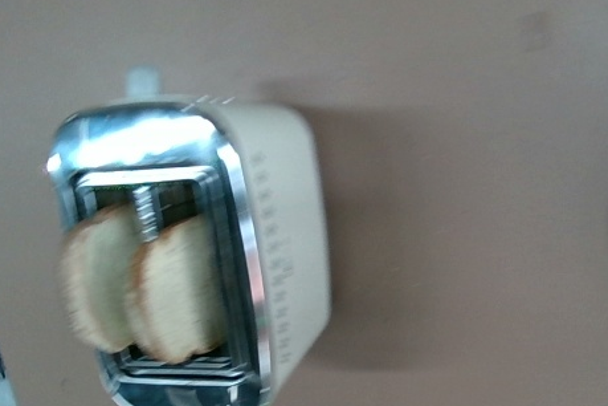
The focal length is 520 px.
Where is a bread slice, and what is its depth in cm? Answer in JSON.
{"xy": [98, 250], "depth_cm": 35.6}
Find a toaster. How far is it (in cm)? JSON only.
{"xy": [231, 163], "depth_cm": 34.3}
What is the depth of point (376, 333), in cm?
55.5
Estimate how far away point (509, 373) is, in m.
0.538
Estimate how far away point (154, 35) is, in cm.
50.8
